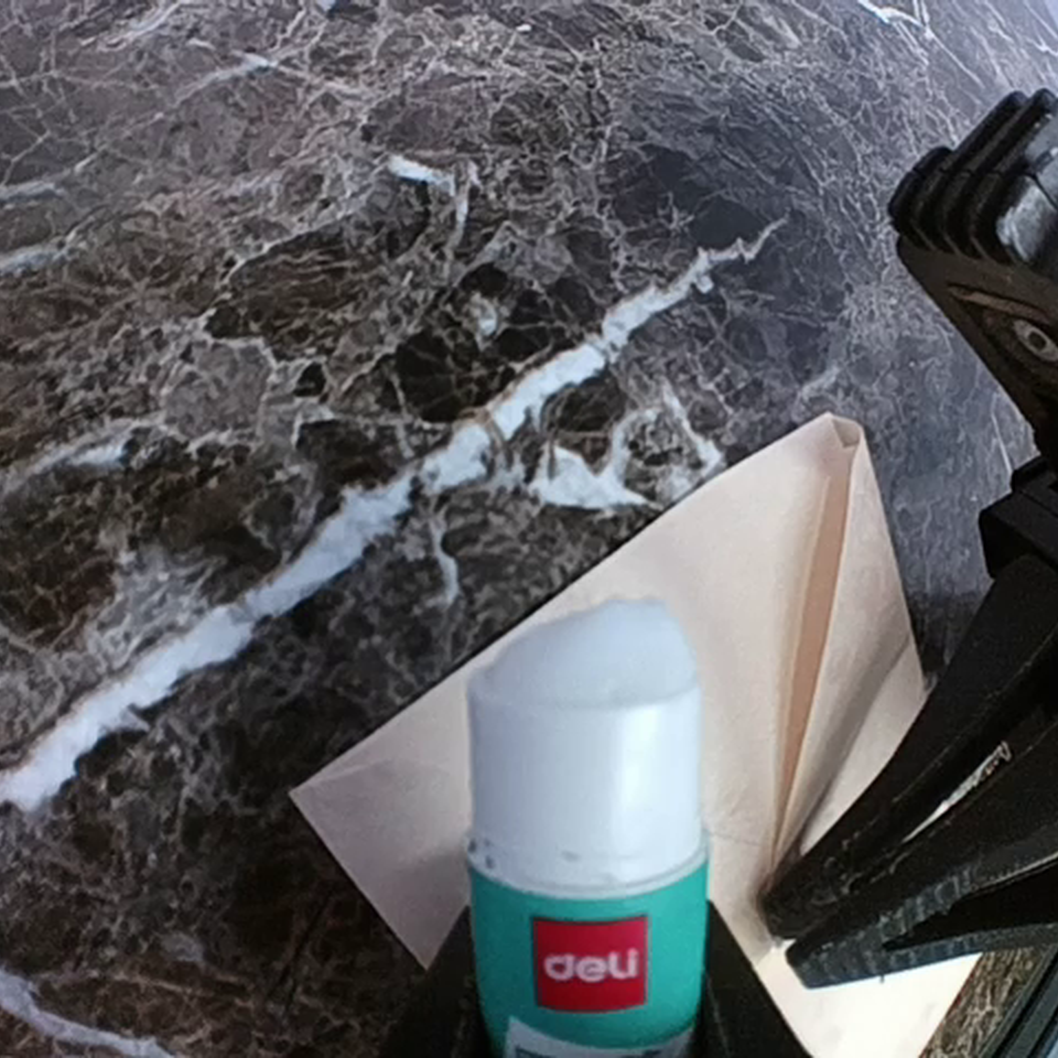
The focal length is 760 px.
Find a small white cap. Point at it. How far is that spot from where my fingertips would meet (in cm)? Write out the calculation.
Where the fingertips would meet: at (590, 932), depth ≈ 9.2 cm
Small white cap: at (583, 715), depth ≈ 5.7 cm
Ahead = object depth - fingertip depth = 5.7 - 9.2 = -3.5 cm
Right of the fingertips ≈ -0.2 cm
Down from the fingertips ≈ -4.0 cm
Total distance = √(ahead² + right² + down²) = √((-3.5)² + (-0.2)² + (-4.0)²) = 5.3 cm
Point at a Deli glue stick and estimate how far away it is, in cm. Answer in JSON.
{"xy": [587, 849], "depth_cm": 5.7}
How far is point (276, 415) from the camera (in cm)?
9.1
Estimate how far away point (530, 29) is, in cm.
12.3
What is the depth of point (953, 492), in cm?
18.0
